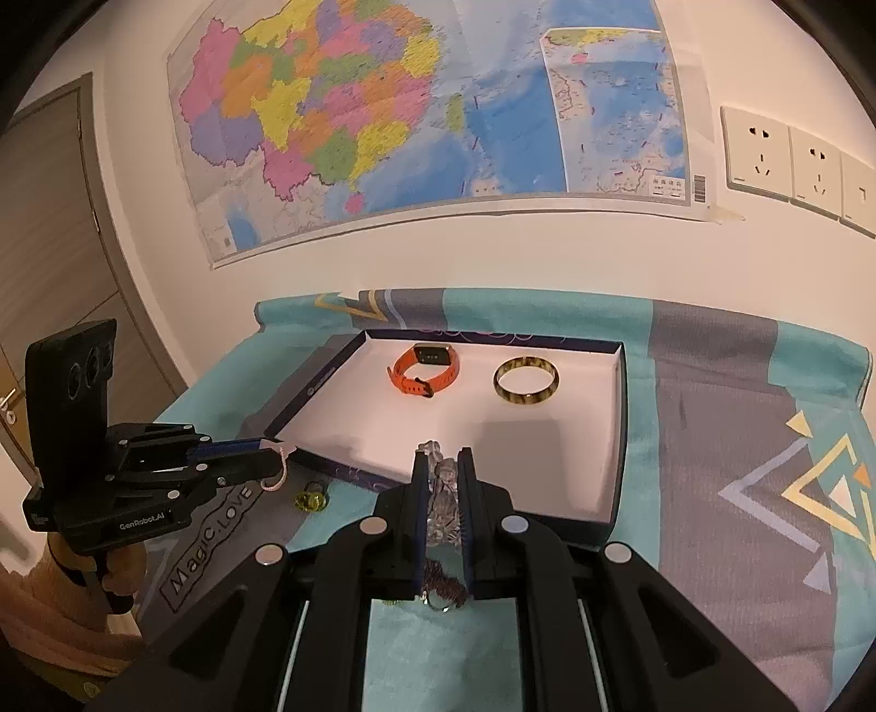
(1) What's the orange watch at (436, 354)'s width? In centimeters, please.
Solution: 6.9
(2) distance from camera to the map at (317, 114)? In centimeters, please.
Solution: 33.1
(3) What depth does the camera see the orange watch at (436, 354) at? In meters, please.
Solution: 0.353
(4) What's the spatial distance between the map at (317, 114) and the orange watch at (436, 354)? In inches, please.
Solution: 14.7
